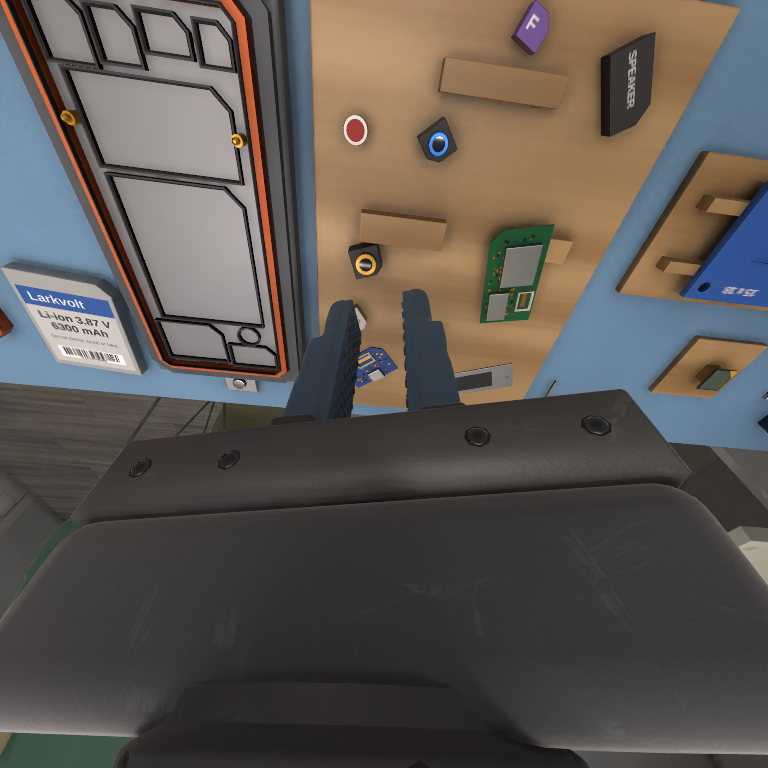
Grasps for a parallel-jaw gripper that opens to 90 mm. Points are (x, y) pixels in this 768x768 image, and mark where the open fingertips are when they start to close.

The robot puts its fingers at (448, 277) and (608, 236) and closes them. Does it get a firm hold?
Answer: Yes

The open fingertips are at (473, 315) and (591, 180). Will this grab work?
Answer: No

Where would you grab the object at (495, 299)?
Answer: [[461, 268], [586, 258]]

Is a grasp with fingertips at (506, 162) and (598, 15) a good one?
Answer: Yes

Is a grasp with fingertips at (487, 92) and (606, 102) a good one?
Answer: No

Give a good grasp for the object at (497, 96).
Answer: [[421, 61], [576, 97]]

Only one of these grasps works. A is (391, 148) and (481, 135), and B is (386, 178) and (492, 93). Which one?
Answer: A

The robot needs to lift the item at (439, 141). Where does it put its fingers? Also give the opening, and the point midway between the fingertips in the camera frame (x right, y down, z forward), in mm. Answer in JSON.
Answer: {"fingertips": [[386, 107], [481, 169]], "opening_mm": 50, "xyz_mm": [24, -109, 144]}

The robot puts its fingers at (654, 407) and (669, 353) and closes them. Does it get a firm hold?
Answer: No

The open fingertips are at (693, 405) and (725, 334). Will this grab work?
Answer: Yes

